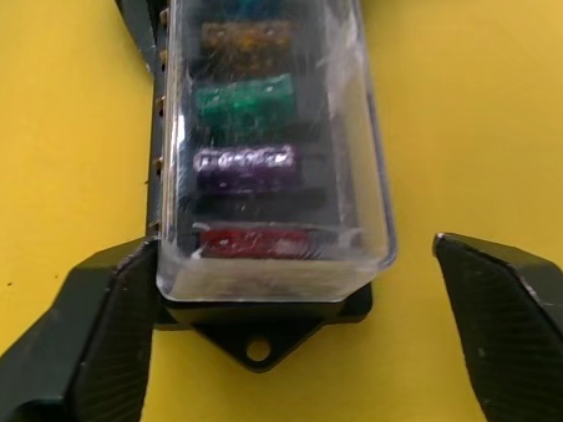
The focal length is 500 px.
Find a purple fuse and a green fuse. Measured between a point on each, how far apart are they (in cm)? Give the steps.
Purple fuse: at (269, 168), depth ~ 9.2 cm
Green fuse: at (258, 105), depth ~ 10.0 cm
Offset in the image plane ~ 1.4 cm
Depth offset = 10.0 - 9.2 = 0.8 cm
Total distance = sqrt(offset in the image plane**2 + depth offset**2) = sqrt(1.4**2 + 0.8**2) = 1.6 cm
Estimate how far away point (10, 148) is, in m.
0.13
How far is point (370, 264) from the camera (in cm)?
8.2
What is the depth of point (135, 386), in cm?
8.2
